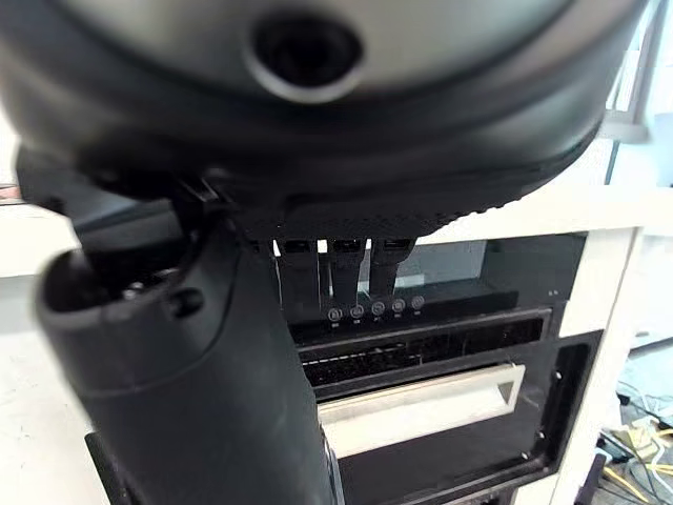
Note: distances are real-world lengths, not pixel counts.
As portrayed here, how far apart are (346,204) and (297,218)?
0.048 ft

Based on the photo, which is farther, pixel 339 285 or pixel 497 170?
pixel 339 285

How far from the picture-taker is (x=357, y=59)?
0.04m

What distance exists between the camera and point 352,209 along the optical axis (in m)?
0.07

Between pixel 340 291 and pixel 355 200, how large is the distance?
0.11 m

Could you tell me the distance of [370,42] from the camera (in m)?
0.04

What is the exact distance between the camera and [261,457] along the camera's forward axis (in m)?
0.06

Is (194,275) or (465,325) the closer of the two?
(194,275)

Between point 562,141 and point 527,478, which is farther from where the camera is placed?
point 527,478

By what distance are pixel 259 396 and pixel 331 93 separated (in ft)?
0.17

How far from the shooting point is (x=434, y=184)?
64mm

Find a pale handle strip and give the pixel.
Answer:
(422, 405)

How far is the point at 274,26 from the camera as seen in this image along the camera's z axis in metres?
0.04

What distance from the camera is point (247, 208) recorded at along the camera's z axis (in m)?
0.07

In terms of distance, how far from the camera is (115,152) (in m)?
0.05

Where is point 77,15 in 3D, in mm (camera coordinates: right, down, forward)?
(-30, -30, 37)

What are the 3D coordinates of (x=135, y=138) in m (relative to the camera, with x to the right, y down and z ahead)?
(-0.030, -0.019, 0.048)

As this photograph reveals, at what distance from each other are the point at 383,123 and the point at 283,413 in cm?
5.8
